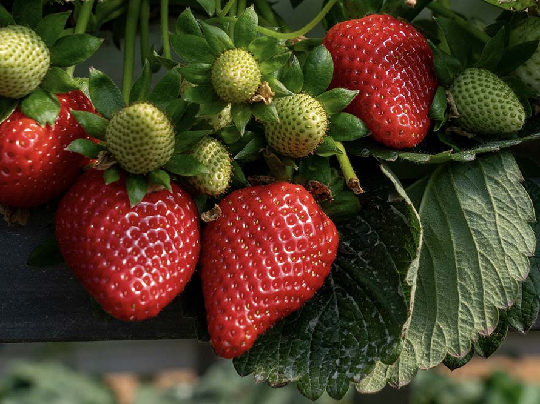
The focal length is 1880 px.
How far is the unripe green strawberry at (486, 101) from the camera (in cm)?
51.4
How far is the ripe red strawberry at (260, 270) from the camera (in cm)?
49.9
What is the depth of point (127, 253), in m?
0.491
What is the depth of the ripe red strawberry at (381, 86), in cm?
51.4
